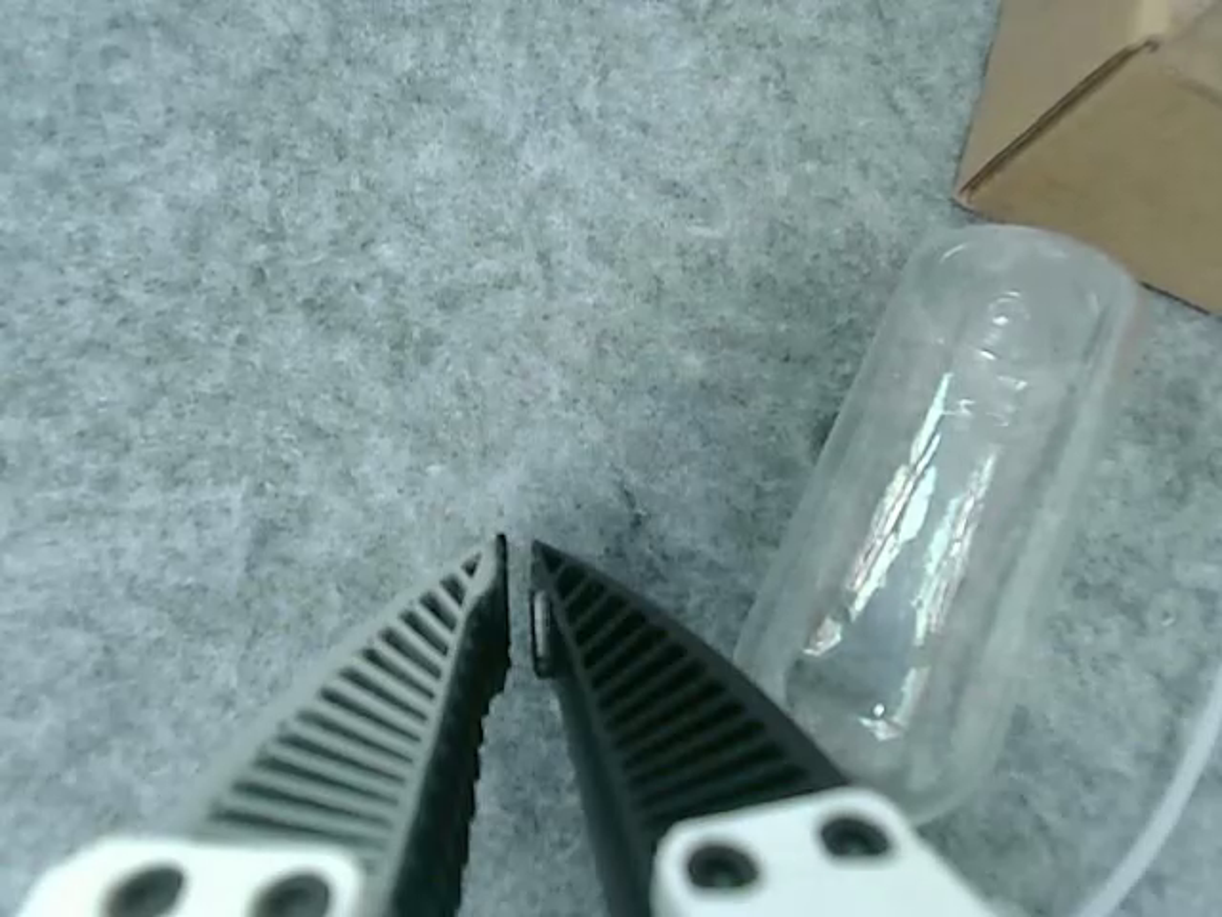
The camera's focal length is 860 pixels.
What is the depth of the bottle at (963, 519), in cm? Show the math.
Actual size: about 4.6 cm
Edge pixels: (816, 470), (1061, 553)
Size in the image = sqrt((1061 - 816)^2 + (553 - 470)^2) = 259 px
Depth = focal length * actual size / size in the image = 860 * 4.6 / 259 = 15.3 cm
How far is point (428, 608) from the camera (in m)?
0.110
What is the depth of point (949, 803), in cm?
14.9
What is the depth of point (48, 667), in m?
0.147
